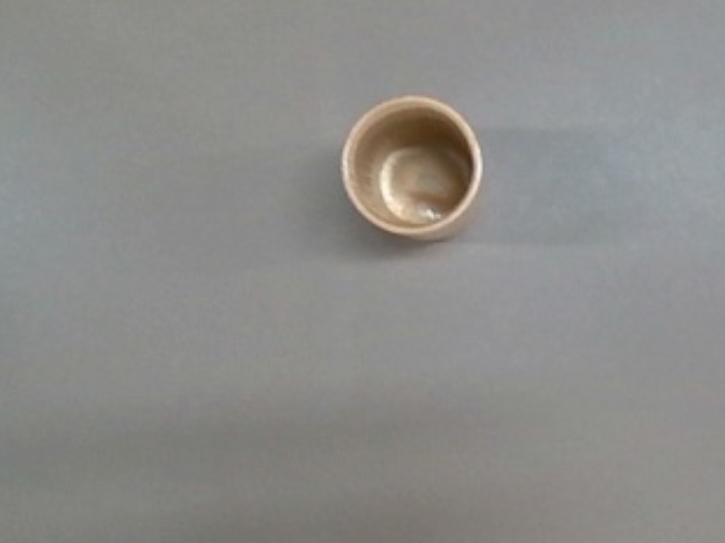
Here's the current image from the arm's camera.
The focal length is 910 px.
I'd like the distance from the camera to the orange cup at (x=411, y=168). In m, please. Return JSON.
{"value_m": 0.640}
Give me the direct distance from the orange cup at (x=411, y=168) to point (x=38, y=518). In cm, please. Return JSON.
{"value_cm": 38.2}
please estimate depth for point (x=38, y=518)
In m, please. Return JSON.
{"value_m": 0.710}
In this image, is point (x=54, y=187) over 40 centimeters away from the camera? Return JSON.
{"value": true}
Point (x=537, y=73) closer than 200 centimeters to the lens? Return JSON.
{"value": true}
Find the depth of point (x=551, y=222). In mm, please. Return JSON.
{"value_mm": 641}
